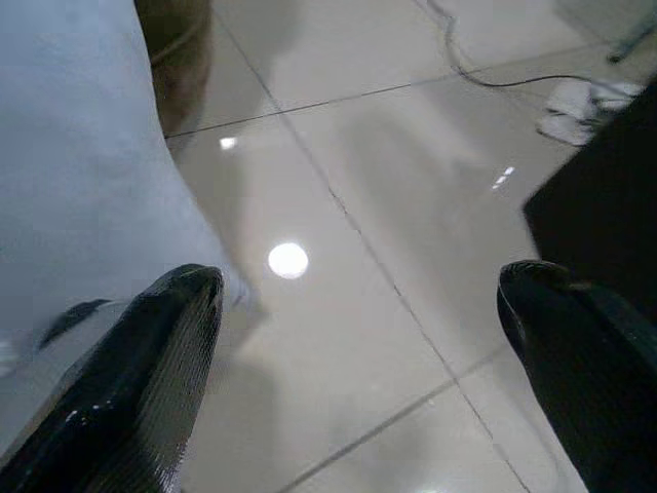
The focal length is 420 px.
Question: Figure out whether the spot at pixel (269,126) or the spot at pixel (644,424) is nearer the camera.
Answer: the spot at pixel (644,424)

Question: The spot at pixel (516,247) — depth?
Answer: 820 millimetres

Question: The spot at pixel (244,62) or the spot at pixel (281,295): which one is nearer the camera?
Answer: the spot at pixel (281,295)

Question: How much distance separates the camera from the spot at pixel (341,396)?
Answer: 599 millimetres

